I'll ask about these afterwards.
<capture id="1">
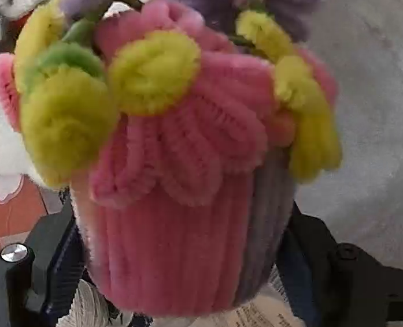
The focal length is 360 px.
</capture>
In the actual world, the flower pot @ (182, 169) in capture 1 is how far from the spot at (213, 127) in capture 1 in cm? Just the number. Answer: 1.0
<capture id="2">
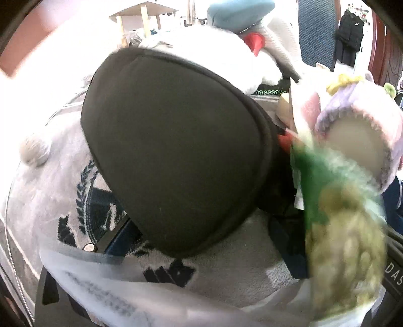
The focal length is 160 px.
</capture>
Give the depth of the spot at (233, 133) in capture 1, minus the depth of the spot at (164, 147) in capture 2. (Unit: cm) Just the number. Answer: -2.1
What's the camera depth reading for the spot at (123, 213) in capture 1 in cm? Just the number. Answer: 7.3
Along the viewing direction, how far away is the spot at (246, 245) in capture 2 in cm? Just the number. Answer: 10.0
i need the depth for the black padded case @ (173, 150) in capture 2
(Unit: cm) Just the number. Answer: 8.5
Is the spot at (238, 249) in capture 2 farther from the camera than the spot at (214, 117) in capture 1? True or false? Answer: True.
